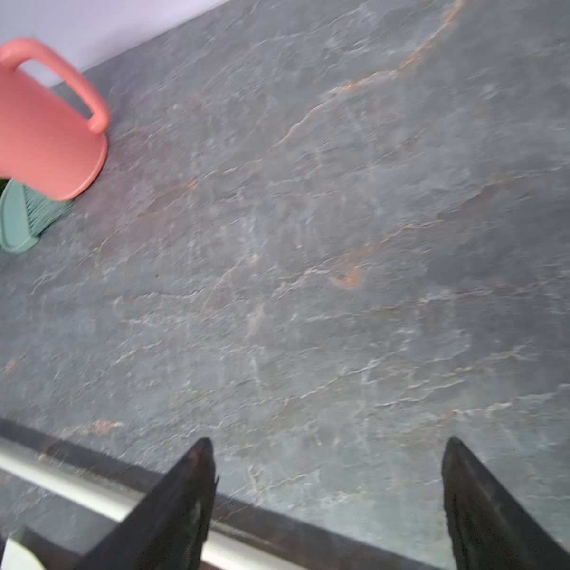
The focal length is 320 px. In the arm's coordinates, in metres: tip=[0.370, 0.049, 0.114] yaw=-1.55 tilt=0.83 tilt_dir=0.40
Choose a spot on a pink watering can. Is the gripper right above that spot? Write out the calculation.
Pink watering can: at (1, 127)
Spot straight below the gripper: (391, 423)
Offset right in the image ≈ -0.319 m
Offset up in the image ≈ 0.219 m
Image right, in the arm's axes = (cos(yaw), sin(yaw)) = (cos(-1.55), sin(-1.55)) = (0.021, -1.000)
Image up, in the arm's axes = (-sin(yaw), cos(yaw)) = (1.000, 0.021)
Move = offset right × image right + offset up × image up = -0.319 × (0.021, -1.000) + 0.219 × (1.000, 0.021) = (0.212, 0.324) m
Target = tip + move = (0.370, 0.049) + (0.212, 0.324) = (0.582, 0.373) m
Length of the move = √(0.212² + 0.324²) = 0.387 m
Lined up (within 0.02 m)? 0.387 ≥ 0.02, so no
